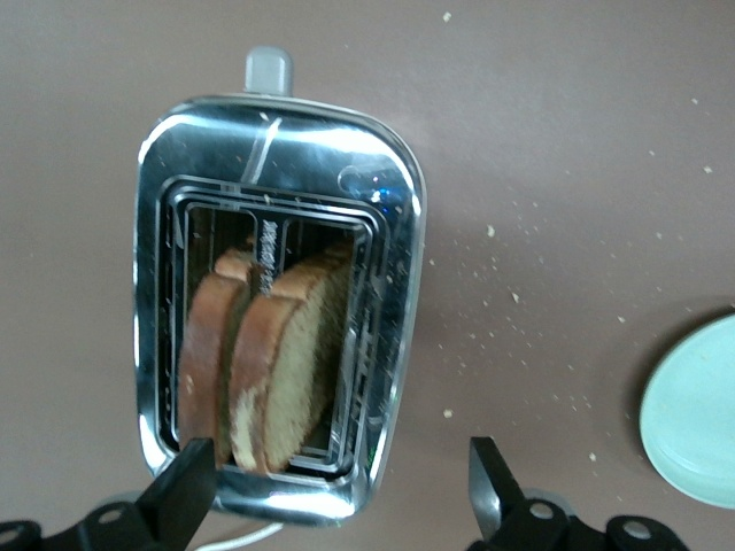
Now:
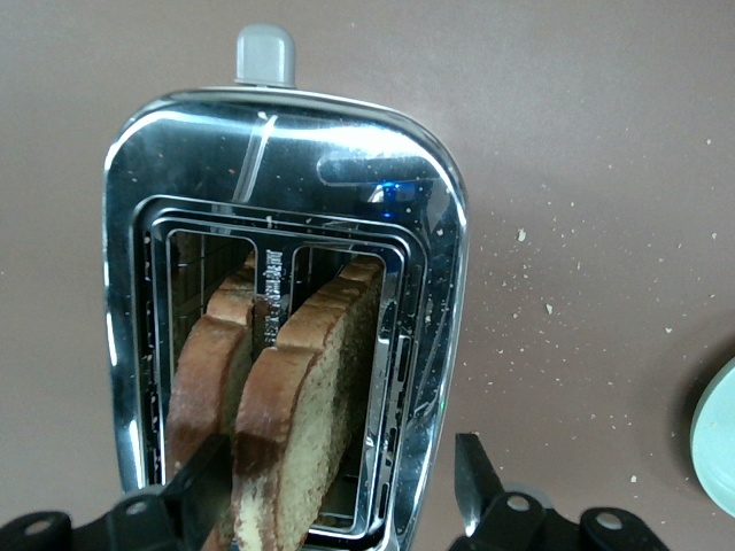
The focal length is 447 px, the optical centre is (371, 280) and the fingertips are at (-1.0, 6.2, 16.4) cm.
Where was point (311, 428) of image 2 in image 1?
[295, 364]
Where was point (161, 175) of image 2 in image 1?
[184, 160]
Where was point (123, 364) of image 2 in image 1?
[145, 313]
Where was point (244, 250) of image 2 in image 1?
[246, 230]
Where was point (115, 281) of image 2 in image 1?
[143, 245]
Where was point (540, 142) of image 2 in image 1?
[507, 150]
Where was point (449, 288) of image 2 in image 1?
[407, 255]
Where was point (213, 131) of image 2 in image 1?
[226, 127]
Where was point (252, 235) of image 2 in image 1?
[253, 210]
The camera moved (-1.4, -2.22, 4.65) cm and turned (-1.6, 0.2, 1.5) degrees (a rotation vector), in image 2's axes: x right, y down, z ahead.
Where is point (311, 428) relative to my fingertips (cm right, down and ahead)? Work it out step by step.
Same point in image 1: (295, 364)
Lens distortion: small
Without the rotation = (295, 364) rotated by (1.6, -0.2, -1.5) degrees = (296, 353)
Disparity in y = 353 - 428 = -75 px
Pixels from centre = 353 - 280 = 73 px
Depth = (focal length · move down - pixels from centre · move ahead) / disparity = (447 · (-2.22) - 73 · 4.65) / (-75) = (-992.34 - 339.45) / (-75) = -1331.79 / (-75) = 17.8 cm
Right of the camera = (x - centre x) · depth / focal length = (311 - 371) · 17.8 / 447 = -2.4 cm
Down from the camera = (y - centre y) · depth / focal length = (428 - 280) · 17.8 / 447 = 5.9 cm
From the fingertips = (right, down, depth) - fingertips = (-2.4, 5.9, 17.8) - (-1.0, 6.2, 16.4) = (-1.4, -0.3, 1.4) cm
Between the fingers? maybe
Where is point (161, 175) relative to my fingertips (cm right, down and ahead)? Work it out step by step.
Same point in image 1: (184, 160)
Lens distortion: small
Without the rotation = (184, 160) rotated by (1.6, -0.2, -1.5) degrees = (177, 151)
Disparity in y = 151 - 175 = -24 px
Pixels from centre = 151 - 280 = -129 px
Depth = (focal length · move down - pixels from centre · move ahead) / disparity = (447 · (-2.22) - (-129) · 4.65) / (-24) = (-992.34 - (-599.85)) / (-24) = -392.49 / (-24) = 16.4 cm
Right of the camera = (x - centre x) · depth / focal length = (161 - 371) · 16.4 / 447 = -7.7 cm
Down from the camera = (y - centre y) · depth / focal length = (175 - 280) · 16.4 / 447 = -3.9 cm
From the fingertips = (right, down, depth) - fingertips = (-7.7, -3.9, 16.4) - (-1.0, 6.2, 16.4) = (-6.7, -10.1, 0.0) cm
Between the fingers? no
